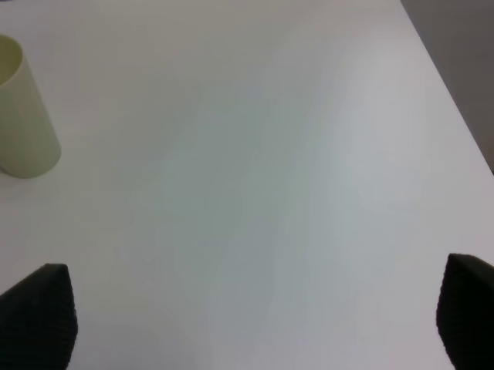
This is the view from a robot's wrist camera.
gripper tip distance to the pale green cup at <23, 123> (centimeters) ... 33.3
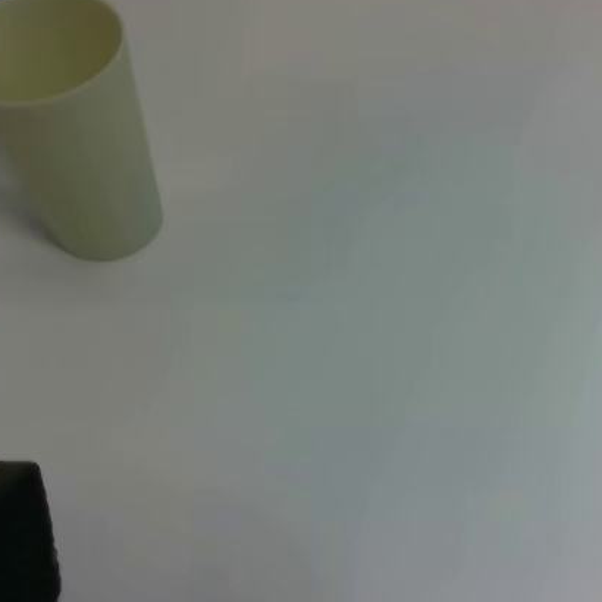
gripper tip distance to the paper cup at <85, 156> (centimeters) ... 31.8
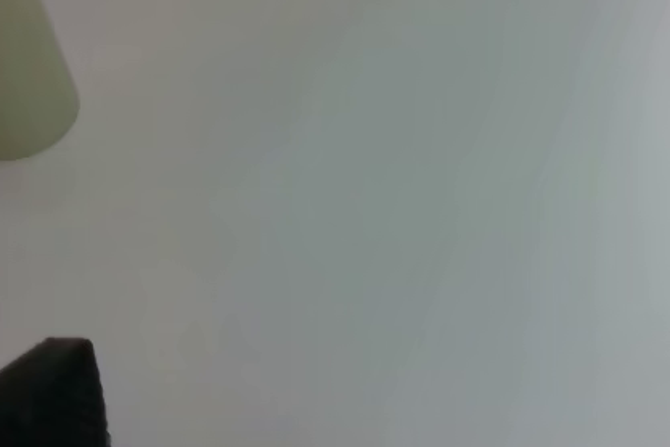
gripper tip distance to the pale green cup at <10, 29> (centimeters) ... 33.3
